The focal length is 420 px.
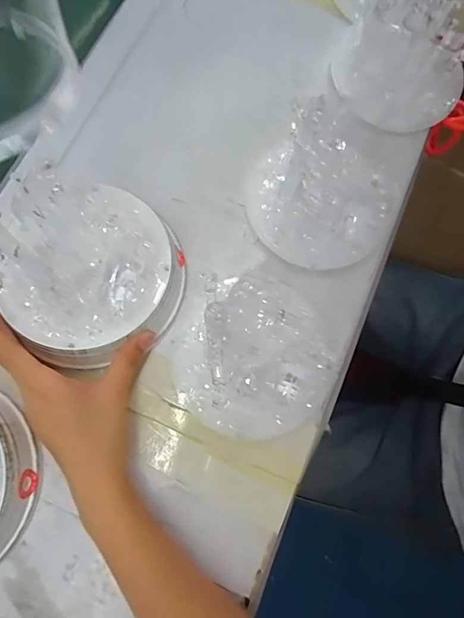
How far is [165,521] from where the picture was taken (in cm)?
31.7

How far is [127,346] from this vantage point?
12.33 inches

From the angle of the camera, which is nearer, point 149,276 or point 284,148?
point 149,276

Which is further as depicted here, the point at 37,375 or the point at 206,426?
the point at 206,426

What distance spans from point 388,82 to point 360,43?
46mm

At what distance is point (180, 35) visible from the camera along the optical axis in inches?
17.39

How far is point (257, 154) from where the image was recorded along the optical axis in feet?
1.30

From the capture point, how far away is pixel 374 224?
372mm

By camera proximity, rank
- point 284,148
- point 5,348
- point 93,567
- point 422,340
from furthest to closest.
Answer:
point 422,340 → point 284,148 → point 93,567 → point 5,348

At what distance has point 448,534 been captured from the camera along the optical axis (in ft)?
1.57

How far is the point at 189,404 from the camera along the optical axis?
33.0 centimetres

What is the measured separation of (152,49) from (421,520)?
0.60 m

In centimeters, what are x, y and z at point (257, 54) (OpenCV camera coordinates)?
(2.6, -26.3, 43.2)

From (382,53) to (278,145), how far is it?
130 millimetres

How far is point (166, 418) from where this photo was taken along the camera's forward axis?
334 mm

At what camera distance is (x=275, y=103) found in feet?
1.37

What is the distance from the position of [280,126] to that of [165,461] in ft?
1.05

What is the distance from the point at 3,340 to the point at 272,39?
39.0 cm

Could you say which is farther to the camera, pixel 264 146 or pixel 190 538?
pixel 264 146

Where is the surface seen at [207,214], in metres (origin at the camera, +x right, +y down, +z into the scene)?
(-0.022, -0.087, 0.383)

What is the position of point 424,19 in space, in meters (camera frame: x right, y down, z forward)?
(0.149, -0.223, 0.324)

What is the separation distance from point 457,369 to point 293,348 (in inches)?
11.26

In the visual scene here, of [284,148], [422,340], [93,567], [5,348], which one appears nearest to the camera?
[5,348]
